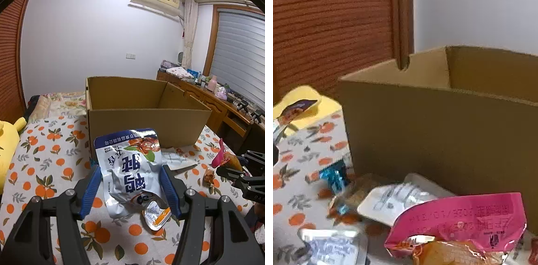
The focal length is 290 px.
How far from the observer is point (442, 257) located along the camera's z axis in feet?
0.30

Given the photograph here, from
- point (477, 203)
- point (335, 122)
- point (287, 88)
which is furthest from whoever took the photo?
point (287, 88)

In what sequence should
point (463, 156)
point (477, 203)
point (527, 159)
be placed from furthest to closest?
point (463, 156)
point (527, 159)
point (477, 203)

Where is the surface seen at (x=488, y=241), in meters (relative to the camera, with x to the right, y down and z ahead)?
(0.032, 0.042, 0.101)

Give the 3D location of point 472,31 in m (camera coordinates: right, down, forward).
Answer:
(0.482, -0.801, 2.111)

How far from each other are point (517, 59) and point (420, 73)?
0.14 m

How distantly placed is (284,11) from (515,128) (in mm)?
910

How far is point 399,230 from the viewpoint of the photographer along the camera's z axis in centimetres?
11.2

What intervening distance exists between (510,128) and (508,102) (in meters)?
0.02

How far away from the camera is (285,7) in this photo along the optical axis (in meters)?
0.84

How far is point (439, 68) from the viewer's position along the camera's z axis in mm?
447

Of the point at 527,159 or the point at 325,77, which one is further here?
the point at 325,77

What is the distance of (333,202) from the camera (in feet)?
0.92

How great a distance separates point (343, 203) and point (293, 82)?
0.78 metres

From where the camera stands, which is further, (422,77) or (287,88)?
(287,88)

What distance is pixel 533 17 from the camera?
5.918ft

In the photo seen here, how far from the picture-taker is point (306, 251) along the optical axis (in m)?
0.22

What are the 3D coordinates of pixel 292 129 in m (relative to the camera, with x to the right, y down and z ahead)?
(-0.294, -0.019, 0.710)

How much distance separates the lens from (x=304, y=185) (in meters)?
0.34

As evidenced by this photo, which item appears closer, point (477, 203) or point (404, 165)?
point (477, 203)

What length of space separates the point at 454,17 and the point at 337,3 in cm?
135.1

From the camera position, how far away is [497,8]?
6.339 feet

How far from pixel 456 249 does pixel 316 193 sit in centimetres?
26.3
